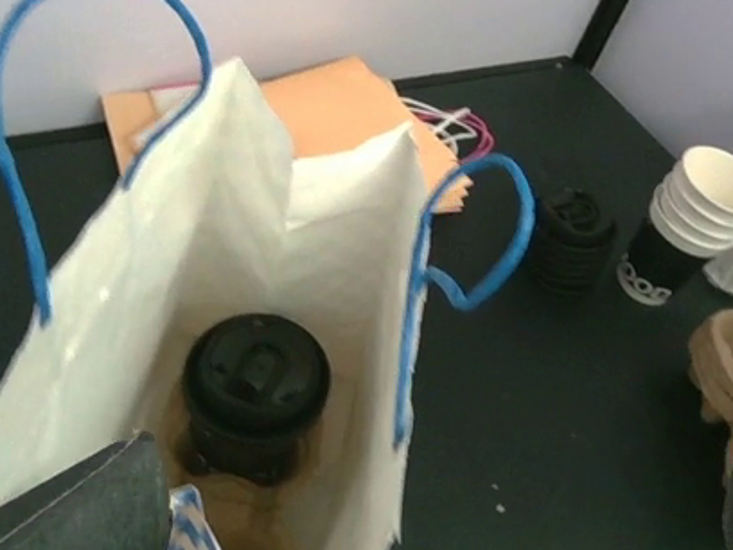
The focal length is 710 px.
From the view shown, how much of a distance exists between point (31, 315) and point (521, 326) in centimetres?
41.4

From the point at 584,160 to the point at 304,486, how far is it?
54.8cm

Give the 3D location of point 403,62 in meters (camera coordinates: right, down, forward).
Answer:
(0.047, -0.267, 0.873)

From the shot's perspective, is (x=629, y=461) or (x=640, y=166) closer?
(x=629, y=461)

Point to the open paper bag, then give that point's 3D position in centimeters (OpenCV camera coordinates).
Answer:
(318, 254), at (-2.7, -1.3, 42.7)

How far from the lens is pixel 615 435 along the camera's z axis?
0.607 metres

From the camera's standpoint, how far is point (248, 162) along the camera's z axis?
0.392m

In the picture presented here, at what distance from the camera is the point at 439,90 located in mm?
874

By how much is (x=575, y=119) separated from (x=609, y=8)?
0.203m

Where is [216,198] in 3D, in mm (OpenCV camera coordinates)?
(-88, -46, 429)

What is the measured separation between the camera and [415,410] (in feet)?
1.923

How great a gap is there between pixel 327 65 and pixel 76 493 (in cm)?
73.6

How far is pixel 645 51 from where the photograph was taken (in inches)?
37.44

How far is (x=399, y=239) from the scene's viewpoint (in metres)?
0.401

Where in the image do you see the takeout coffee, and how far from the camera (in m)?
(257, 385), 0.428 m

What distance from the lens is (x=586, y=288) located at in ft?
2.305

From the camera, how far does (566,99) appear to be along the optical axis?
92.2cm

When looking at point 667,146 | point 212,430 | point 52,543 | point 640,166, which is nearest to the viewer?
point 52,543
